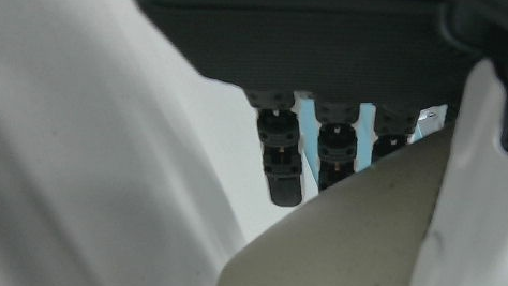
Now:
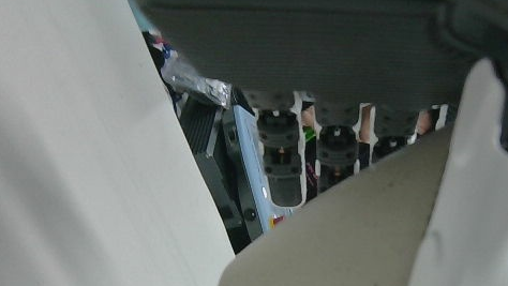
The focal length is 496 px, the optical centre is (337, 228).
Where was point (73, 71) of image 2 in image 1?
hidden
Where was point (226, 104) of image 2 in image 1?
hidden
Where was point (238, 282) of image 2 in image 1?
moved
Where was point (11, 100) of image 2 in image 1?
out of view
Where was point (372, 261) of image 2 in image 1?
moved
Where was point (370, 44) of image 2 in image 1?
on the gripper
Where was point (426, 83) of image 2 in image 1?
on the gripper
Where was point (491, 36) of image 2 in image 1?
on the gripper
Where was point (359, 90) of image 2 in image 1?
on the gripper
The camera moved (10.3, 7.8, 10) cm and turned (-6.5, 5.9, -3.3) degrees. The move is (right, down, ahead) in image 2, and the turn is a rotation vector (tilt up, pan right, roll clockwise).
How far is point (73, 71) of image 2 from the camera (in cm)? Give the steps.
In image 1: hidden, so can't triangulate
Estimated depth ≈ 30.7 cm
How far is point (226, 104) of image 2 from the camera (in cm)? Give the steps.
In image 1: hidden, so can't triangulate
Estimated depth ≈ 69.3 cm
